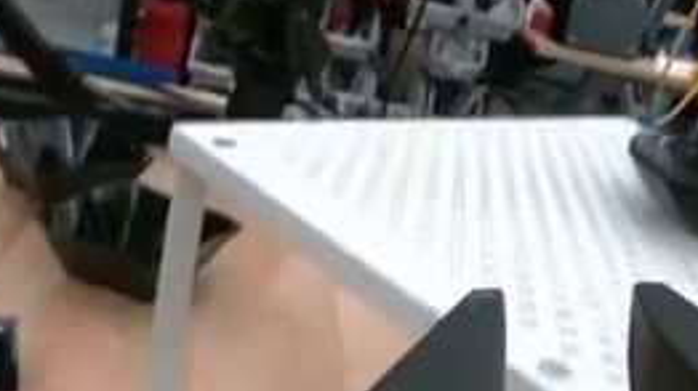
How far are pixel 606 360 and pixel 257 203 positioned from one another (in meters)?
0.14

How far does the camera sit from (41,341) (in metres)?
0.45

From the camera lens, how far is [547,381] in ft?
0.72

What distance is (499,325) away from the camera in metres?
0.09

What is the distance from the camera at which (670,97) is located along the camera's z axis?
2.49m

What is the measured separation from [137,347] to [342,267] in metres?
0.21

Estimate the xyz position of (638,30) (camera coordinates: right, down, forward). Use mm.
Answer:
(840, -478, 2375)

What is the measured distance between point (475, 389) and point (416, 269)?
0.641 feet

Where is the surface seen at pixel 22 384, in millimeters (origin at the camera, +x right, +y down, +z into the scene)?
(-142, 84, 408)

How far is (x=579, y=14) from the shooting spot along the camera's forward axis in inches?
93.56

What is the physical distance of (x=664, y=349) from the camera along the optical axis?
0.274 feet

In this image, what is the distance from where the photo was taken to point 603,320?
0.850 ft

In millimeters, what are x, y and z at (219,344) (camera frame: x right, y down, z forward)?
(-65, 78, 469)

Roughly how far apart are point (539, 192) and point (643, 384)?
28.4 cm

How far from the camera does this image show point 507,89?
103.96 inches

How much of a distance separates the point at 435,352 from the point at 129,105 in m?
0.71

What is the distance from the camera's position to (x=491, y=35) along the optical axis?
8.018ft

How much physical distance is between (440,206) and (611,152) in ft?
0.59
